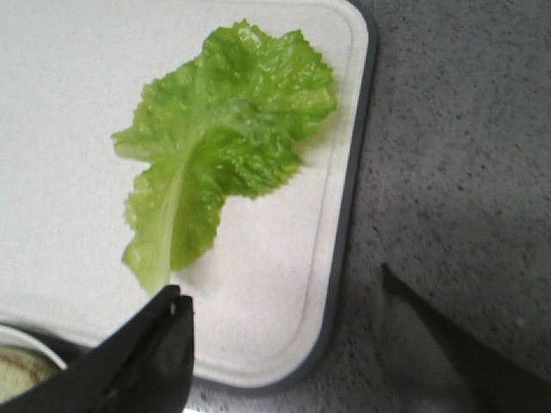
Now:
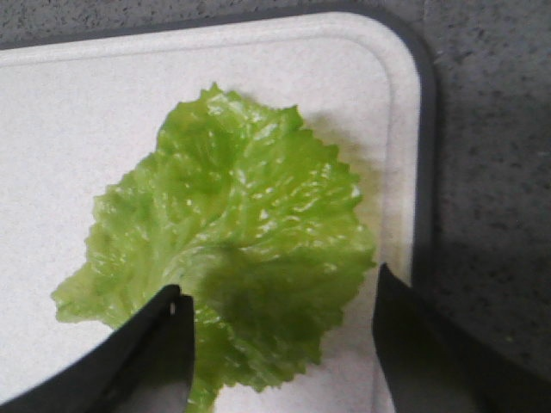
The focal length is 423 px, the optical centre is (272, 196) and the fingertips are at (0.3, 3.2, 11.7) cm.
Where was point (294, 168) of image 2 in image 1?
[294, 63]
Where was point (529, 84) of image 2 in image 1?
[425, 47]
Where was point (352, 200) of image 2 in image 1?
[328, 81]
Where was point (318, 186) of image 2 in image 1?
[308, 74]
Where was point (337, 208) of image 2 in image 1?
[318, 85]
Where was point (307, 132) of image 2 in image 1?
[306, 42]
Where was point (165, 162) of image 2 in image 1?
[208, 58]
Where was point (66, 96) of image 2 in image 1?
[124, 21]
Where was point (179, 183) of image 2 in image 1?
[215, 72]
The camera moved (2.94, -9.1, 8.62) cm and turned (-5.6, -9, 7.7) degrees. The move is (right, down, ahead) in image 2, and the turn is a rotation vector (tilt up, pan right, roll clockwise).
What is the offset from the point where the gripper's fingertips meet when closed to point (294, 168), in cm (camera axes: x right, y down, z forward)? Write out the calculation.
In image 1: (294, 63)
Lens distortion: small
Without the rotation = (294, 63) rotated by (5.6, 9, -7.7) degrees = (342, 7)
Disparity in y = 7 − 168 = -161 px
Pixels from centre = 7 − 196 = -189 px
Depth = (focal length × move down − pixels from centre × move ahead) ÷ disparity = (423 × (-9.1) − (-189) × 8.62) ÷ (-161) = (-3849.3 − (-1629.18)) ÷ (-161) = -2220.12 ÷ (-161) = 13.8 cm
Right of the camera = (x − centre x) × depth ÷ focal length = (294 − 272) × 13.8 ÷ 423 = 0.7 cm
Down from the camera = (y − centre y) × depth ÷ focal length = (168 − 196) × 13.8 ÷ 423 = -0.9 cm
Offset = (right, down, depth) − fingertips = (0.7, -0.9, 13.8) − (0.3, 3.2, 11.7) = (0.4, -4.1, 2.1) cm
Would the fingertips close on that exact spot? no
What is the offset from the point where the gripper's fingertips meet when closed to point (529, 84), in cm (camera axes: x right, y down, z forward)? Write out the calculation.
In image 1: (425, 47)
Lens distortion: small
Without the rotation = (425, 47) rotated by (5.6, 9, -7.7) degrees = (487, -41)
Disparity in y = -41 − 84 = -125 px
Pixels from centre = -41 − 196 = -237 px
Depth = (focal length × move down − pixels from centre × move ahead) ÷ disparity = (423 × (-9.1) − (-237) × 8.62) ÷ (-125) = (-3849.3 − (-2042.94)) ÷ (-125) = -1806.36 ÷ (-125) = 14.5 cm
Right of the camera = (x − centre x) × depth ÷ focal length = (529 − 272) × 14.5 ÷ 423 = 8.8 cm
Down from the camera = (y − centre y) × depth ÷ focal length = (84 − 196) × 14.5 ÷ 423 = -3.8 cm
Offset = (right, down, depth) − fingertips = (8.8, -3.8, 14.5) − (0.3, 3.2, 11.7) = (8.5, -7.0, 2.8) cm
Would the fingertips close on that exact spot? no
